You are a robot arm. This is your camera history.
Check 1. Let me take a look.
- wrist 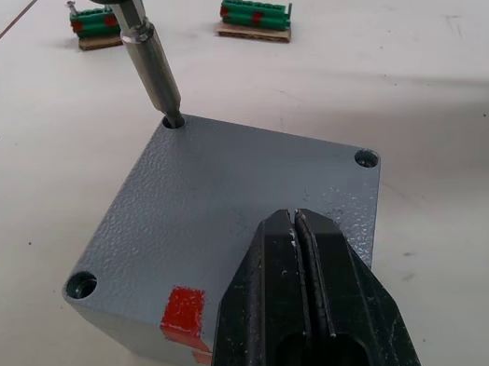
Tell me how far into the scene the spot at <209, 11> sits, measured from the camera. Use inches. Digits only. 11.0
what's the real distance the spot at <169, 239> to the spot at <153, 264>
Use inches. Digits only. 0.3
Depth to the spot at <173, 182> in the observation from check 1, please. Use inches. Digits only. 4.6
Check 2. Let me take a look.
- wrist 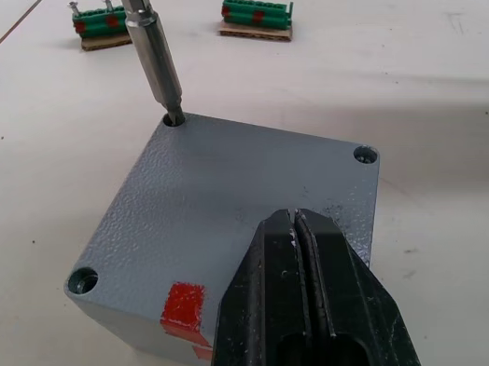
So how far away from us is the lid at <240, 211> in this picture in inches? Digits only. 4.4
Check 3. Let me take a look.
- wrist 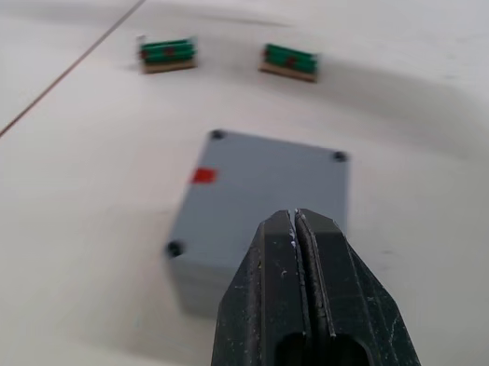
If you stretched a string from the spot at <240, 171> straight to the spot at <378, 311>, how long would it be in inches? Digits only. 4.6
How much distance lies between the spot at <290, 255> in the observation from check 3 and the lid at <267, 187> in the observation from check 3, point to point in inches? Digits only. 3.8
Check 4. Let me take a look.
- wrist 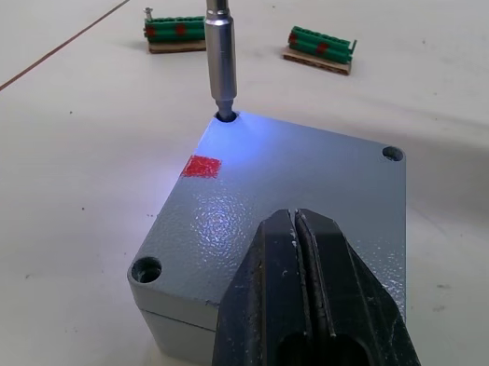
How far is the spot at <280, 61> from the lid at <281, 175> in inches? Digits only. 6.8
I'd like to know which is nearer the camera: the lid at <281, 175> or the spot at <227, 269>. spot at <227, 269>
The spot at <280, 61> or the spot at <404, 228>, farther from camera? spot at <280, 61>
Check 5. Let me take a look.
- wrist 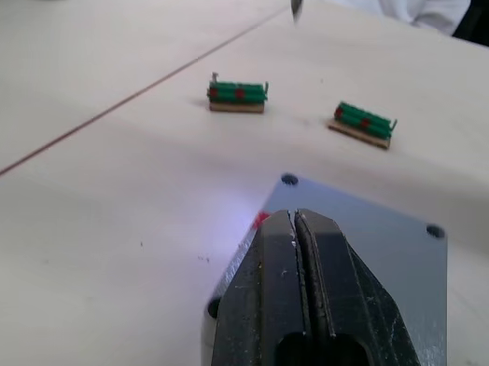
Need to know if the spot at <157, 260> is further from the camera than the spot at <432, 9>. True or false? False
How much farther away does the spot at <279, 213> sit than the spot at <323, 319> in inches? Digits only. 1.1
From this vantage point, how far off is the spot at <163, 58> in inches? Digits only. 14.2
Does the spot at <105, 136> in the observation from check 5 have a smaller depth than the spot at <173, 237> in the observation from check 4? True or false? False
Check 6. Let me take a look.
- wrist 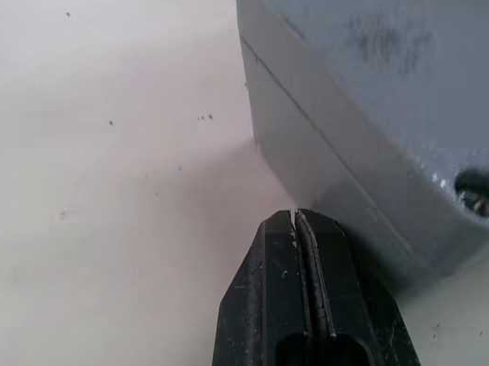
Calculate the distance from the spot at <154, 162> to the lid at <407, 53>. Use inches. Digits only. 3.2
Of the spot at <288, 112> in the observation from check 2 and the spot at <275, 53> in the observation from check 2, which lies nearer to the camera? spot at <288, 112> in the observation from check 2
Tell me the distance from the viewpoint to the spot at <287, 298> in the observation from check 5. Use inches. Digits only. 2.5
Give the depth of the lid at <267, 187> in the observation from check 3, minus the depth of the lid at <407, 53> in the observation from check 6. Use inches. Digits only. 4.2
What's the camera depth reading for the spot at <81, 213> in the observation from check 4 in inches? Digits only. 6.8
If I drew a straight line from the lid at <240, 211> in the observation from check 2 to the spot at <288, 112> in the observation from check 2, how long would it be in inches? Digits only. 4.7
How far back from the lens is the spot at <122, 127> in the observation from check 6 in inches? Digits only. 5.0
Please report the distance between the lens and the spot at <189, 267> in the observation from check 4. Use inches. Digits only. 3.9
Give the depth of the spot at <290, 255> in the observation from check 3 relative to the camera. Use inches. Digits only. 2.8
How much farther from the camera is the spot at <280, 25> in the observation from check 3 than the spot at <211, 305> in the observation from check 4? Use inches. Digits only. 11.0
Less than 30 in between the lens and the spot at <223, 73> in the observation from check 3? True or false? True
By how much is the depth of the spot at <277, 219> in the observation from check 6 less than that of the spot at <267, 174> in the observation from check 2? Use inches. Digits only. 1.2
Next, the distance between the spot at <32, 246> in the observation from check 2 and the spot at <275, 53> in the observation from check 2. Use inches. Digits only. 7.2
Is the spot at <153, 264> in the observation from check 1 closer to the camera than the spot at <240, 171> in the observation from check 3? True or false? True
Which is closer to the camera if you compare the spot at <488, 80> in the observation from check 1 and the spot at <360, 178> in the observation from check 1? spot at <360, 178> in the observation from check 1
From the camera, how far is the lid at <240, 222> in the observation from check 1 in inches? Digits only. 4.2
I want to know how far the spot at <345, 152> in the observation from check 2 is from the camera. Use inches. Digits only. 4.7
